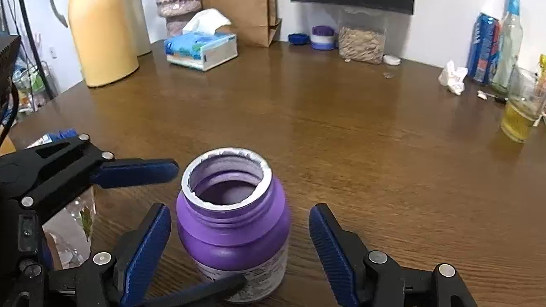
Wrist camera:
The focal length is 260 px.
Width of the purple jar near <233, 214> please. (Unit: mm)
About 56 mm
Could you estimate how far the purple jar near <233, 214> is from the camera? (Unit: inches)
About 4.1 in
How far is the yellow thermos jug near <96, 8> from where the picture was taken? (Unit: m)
About 0.423 m
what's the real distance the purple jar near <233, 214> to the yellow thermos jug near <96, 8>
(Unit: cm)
About 52.7 cm
